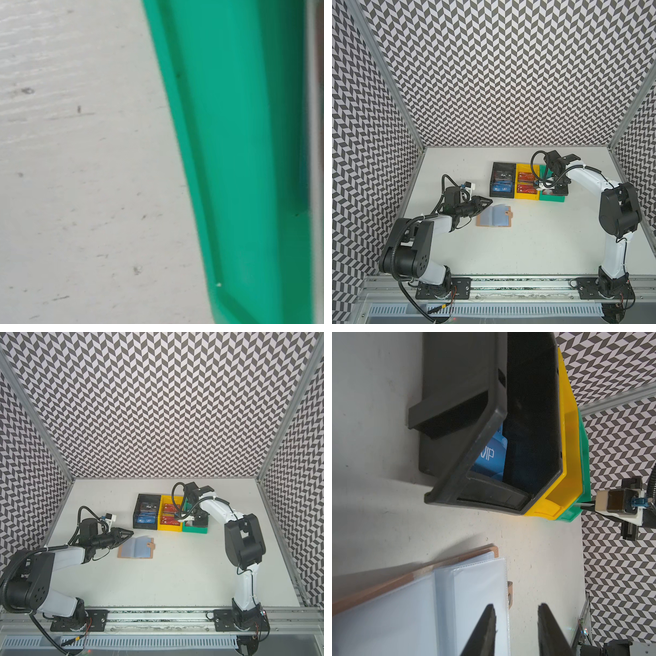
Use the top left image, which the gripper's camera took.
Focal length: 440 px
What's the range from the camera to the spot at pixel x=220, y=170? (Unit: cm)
9.5

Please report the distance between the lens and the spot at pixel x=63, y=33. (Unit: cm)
13.5

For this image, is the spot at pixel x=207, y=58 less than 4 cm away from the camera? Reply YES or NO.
NO.

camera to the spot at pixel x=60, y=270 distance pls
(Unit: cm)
19.3

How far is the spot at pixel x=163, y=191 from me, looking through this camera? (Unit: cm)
16.6

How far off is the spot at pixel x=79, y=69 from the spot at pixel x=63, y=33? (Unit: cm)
1.1

